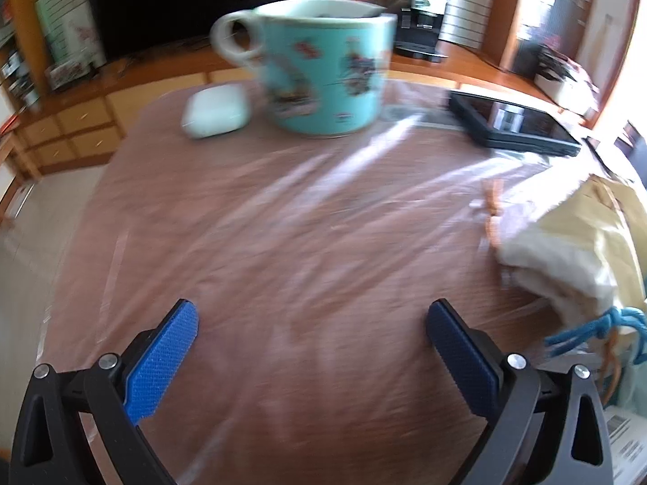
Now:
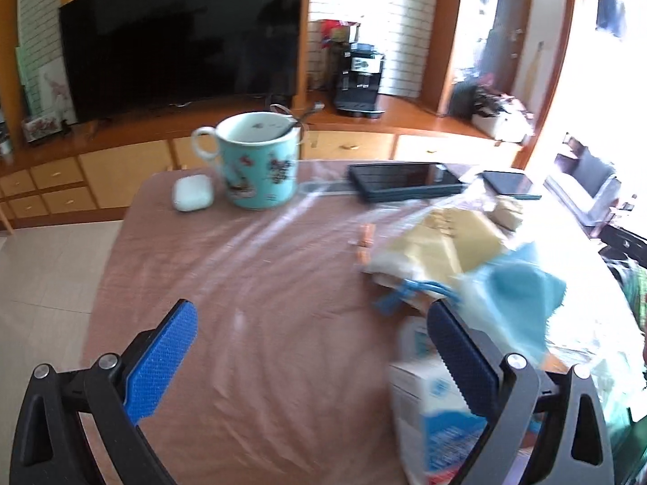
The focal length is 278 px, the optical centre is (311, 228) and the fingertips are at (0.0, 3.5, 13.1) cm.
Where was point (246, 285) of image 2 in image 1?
[303, 268]
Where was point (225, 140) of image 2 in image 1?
[273, 18]
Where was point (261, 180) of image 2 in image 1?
[330, 85]
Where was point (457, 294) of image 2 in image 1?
out of view
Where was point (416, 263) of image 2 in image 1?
[606, 268]
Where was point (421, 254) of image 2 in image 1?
[609, 253]
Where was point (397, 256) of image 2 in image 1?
[578, 251]
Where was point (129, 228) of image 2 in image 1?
[116, 169]
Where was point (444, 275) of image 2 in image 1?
[632, 294]
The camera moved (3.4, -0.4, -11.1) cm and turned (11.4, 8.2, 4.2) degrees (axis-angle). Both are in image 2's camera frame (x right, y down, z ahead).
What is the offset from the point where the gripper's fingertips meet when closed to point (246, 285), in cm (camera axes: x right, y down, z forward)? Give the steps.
In image 1: (303, 268)
Lens distortion: small
With the camera's turn undone = (303, 268) rotated by (-11.4, -8.2, -4.2) degrees = (266, 330)
Shift in y = 330 - 285 = 45 px
Pixels from centre = 330 - 228 = 102 px
Depth = (focal length * move down - pixels from centre * move ahead) / shift = (278 * (-0.4) - 102 * (-11.1)) / 45 = (-111.2 - (-1132.2)) / 45 = 1021 / 45 = 22.7 cm
Right of the camera: about -5.4 cm
Down from the camera: about 4.8 cm
Offset = (right, down, depth) - fingertips = (-5.4, 4.8, 22.7) - (0.0, 3.5, 13.1) = (-5.4, 1.3, 9.6) cm
Would closing now pinch that exact spot? no
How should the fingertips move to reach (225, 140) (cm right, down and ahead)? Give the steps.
In image 1: (273, 18)
Lens distortion: too large to triangulate
Estimated depth: about 24.4 cm
Right of the camera: about -8.1 cm
Down from the camera: about -8.3 cm
Offset = (right, down, depth) - fingertips = (-8.1, -8.3, 24.4) - (0.0, 3.5, 13.1) = (-8.1, -11.8, 11.3) cm
Would closing now pinch that exact spot? no
